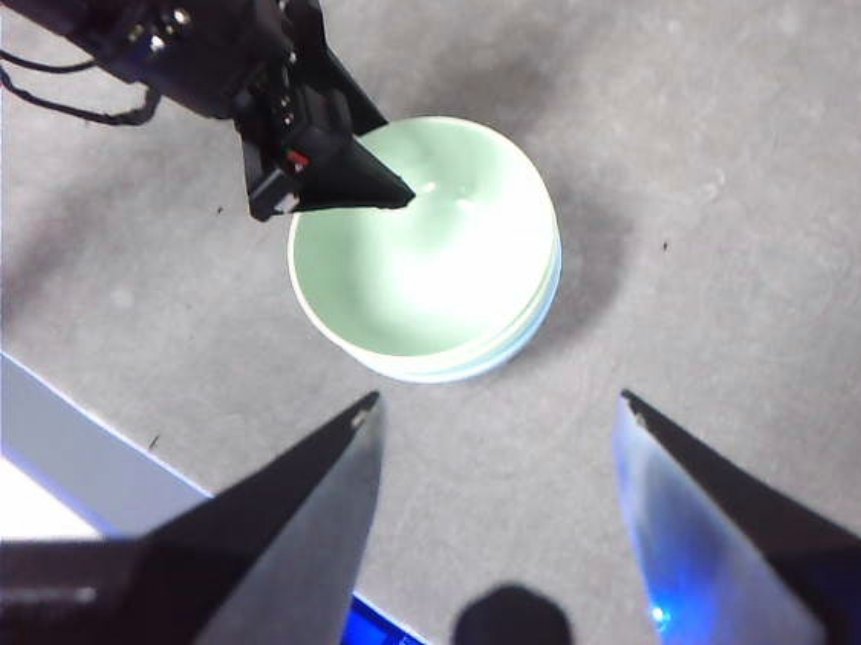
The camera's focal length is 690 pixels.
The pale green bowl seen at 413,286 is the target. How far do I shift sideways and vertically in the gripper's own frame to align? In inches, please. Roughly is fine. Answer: left by 2in and down by 3in
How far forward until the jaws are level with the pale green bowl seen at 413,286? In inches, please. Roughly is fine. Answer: roughly 10in
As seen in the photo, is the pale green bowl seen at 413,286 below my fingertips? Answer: no
